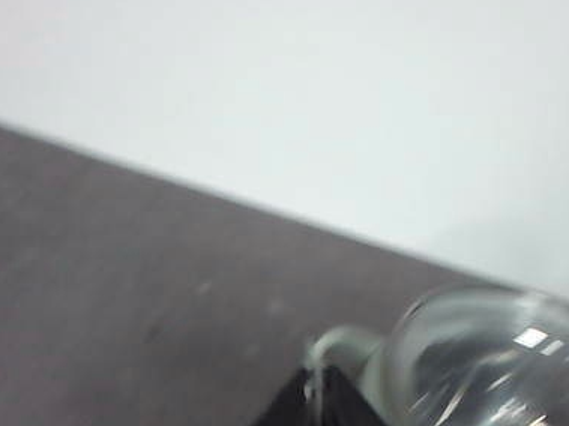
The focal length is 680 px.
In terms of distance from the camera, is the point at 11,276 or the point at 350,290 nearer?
the point at 11,276

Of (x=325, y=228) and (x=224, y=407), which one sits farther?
(x=325, y=228)

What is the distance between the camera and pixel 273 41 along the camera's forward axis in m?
0.72

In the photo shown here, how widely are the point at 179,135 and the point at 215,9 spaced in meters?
0.14

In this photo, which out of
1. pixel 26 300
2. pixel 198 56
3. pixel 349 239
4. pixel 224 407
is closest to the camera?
pixel 224 407

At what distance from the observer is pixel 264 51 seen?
72.5 cm

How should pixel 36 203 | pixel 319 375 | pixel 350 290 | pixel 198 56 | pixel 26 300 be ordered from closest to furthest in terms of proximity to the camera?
pixel 319 375, pixel 26 300, pixel 36 203, pixel 350 290, pixel 198 56

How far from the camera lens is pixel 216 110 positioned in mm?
753

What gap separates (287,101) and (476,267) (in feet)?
1.03

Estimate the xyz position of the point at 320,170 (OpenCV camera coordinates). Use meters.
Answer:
(0.041, -0.049, 0.781)

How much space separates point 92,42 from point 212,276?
29.1cm

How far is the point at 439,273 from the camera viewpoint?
2.558ft

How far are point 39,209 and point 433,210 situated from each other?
43.2cm

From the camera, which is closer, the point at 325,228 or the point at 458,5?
the point at 458,5

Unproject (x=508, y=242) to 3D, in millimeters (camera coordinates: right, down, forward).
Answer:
(274, 36, 820)

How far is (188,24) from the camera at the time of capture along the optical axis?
2.344 ft

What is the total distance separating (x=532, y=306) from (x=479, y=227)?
16.16 inches

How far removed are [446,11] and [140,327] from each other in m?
0.45

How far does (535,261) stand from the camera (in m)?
0.83

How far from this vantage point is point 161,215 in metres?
0.69

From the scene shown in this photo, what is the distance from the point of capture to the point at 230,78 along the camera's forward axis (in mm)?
739

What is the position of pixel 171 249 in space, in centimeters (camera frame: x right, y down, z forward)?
(-10.3, 3.4, 63.4)

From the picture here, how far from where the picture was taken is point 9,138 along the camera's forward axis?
735mm
